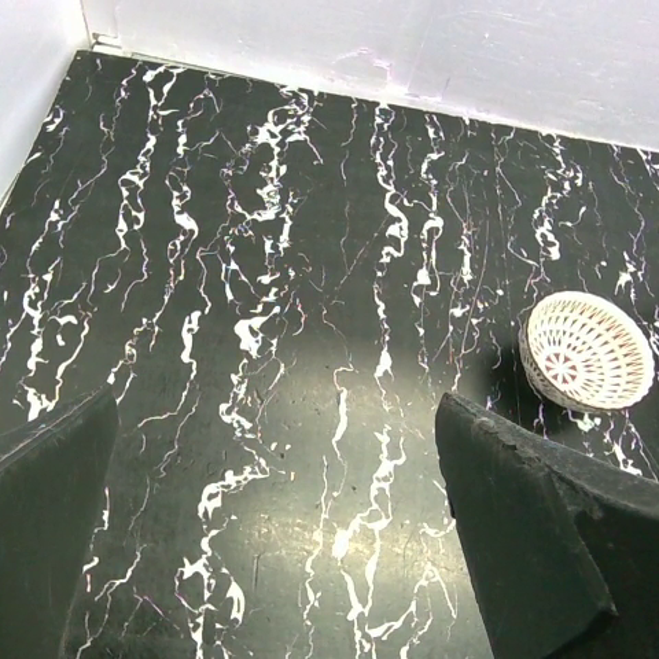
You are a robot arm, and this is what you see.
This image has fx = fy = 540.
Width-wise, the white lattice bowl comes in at 4 inches.
